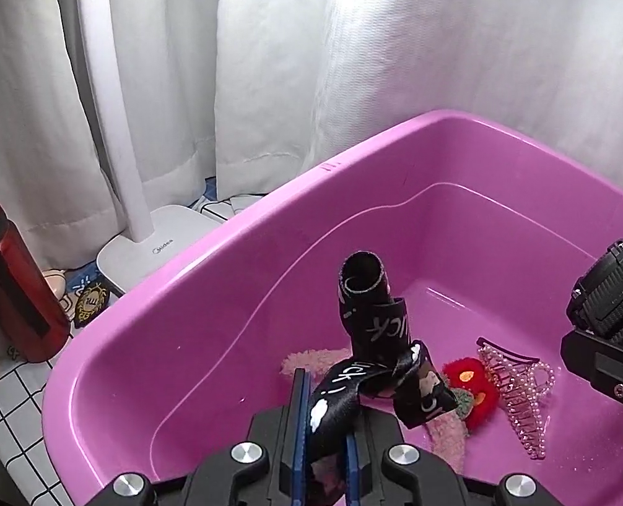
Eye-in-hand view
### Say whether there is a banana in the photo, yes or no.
No, there is no banana in view.

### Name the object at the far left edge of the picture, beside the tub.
It is a shiny red cylindrical object that looks like a bottle or flask.

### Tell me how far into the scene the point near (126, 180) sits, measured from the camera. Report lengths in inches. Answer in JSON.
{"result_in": 14.0}

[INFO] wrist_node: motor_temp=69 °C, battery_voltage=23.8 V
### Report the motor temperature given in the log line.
69 °C

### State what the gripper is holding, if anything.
A black ribbon with white lettering

